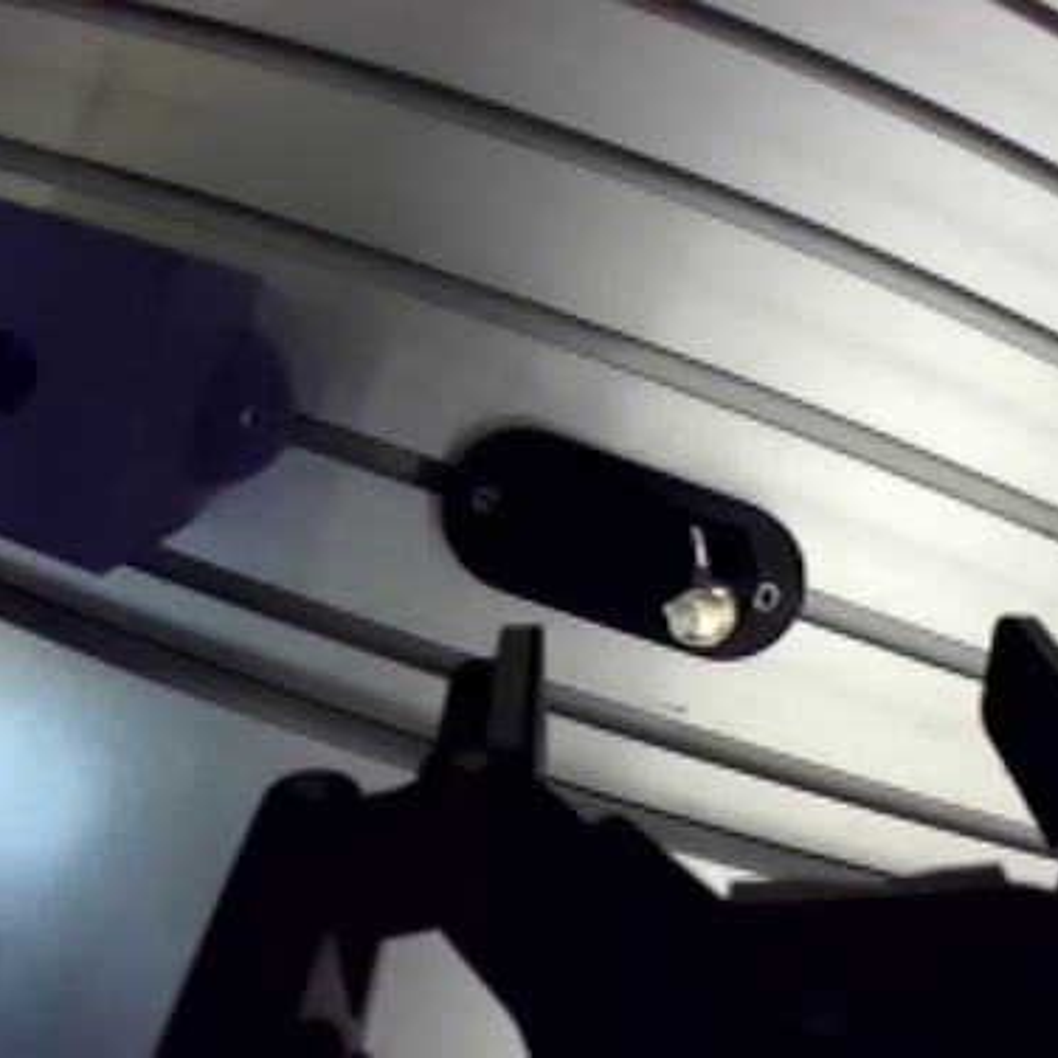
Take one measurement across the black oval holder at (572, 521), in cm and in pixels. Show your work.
Actual size ≈ 4.5 cm
Edges: (591, 620), (644, 466)
Size in the image = sqrt((644 - 591)^2 + (620 - 466)^2) = 163 px
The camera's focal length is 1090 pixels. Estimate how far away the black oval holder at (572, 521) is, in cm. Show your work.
Distance from the camera = focal length * actual size / size in the image = 1090 * 4.5 / 163 = 30.1 cm
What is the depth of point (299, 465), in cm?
29.6
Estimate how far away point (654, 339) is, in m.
0.296
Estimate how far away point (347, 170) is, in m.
0.283
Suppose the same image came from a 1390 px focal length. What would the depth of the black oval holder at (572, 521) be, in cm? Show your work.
Distance from the camera = focal length * actual size / size in the image = 1390 * 4.5 / 163 = 38.4 cm
